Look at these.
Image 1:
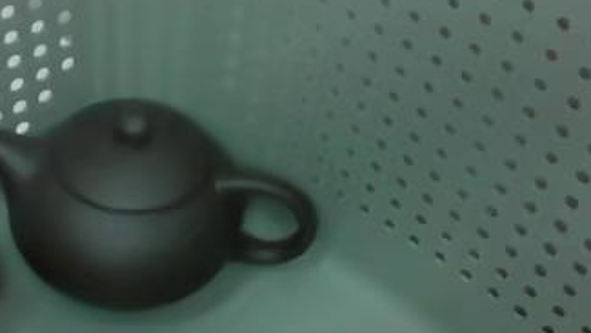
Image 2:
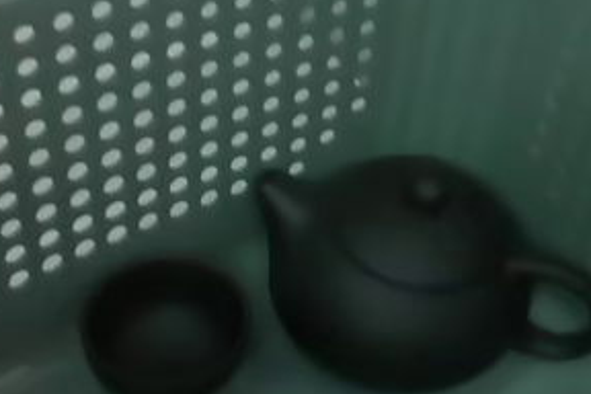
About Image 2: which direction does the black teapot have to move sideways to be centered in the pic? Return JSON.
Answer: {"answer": "left"}
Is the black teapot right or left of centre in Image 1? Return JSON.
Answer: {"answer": "left"}
